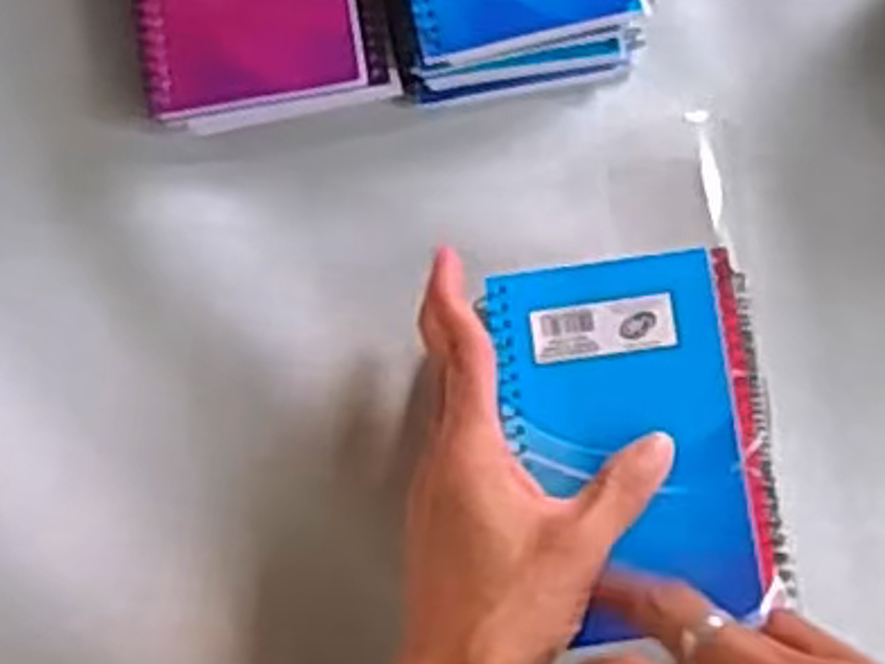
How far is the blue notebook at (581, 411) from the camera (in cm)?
47.7
